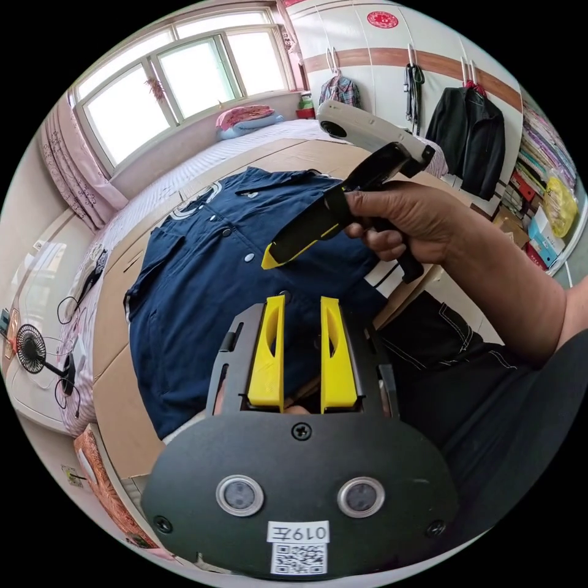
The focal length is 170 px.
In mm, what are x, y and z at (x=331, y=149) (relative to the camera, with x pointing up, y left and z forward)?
(738, -172, 657)

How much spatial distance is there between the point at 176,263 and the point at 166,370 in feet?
0.975

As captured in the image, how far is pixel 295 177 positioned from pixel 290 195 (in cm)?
9.4

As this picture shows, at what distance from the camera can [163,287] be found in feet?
1.210

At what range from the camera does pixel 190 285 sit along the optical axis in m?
0.345

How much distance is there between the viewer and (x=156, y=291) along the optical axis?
0.375 metres

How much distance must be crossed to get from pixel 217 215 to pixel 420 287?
0.558 m

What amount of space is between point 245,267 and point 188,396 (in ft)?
0.865

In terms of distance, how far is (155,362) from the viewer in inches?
10.59

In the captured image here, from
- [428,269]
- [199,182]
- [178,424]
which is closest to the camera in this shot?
[178,424]

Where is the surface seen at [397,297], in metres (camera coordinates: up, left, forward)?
(0.002, -0.174, 0.266)

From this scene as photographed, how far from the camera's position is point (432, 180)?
437mm

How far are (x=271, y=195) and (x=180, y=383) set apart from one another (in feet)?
1.764

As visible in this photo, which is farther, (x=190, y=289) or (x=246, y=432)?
(x=190, y=289)

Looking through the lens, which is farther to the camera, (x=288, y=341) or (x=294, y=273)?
(x=294, y=273)

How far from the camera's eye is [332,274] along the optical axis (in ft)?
0.979

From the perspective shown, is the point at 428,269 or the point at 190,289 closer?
the point at 428,269

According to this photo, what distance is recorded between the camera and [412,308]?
287 mm

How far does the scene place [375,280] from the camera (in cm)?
28.3

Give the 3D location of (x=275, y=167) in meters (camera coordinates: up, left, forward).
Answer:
(0.577, 0.090, 0.629)

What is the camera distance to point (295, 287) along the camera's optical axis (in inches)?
11.54

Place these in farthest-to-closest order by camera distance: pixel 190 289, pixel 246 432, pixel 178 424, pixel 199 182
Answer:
1. pixel 199 182
2. pixel 190 289
3. pixel 178 424
4. pixel 246 432

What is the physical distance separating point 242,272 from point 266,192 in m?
0.340
